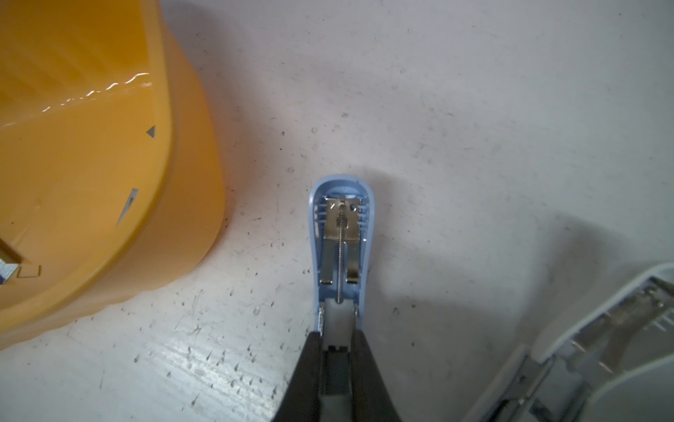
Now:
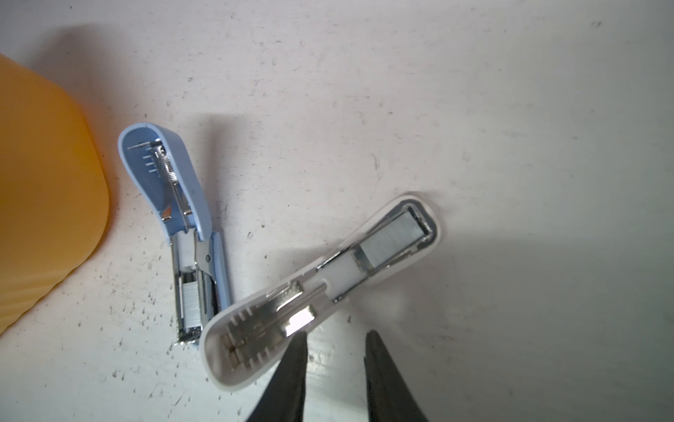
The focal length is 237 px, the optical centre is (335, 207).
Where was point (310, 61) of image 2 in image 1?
[483, 146]
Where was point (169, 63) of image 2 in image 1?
[321, 89]
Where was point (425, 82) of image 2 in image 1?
[603, 209]
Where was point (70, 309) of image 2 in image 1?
[127, 334]
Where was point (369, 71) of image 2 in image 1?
[546, 178]
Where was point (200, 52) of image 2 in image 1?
[360, 92]
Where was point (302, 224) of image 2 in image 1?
[461, 318]
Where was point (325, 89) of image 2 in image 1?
[499, 180]
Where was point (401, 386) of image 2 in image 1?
on the gripper
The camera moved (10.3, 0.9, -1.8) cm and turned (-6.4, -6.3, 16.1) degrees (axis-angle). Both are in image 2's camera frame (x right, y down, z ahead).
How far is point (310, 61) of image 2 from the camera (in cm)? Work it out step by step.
In image 1: (483, 146)
Lens distortion: small, but non-square pixels can throw off triangulation
Depth ≈ 14.4 cm
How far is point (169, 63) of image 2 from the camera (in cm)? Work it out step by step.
In image 1: (321, 89)
Lens distortion: small, but non-square pixels can throw off triangulation
Depth ≈ 16.8 cm
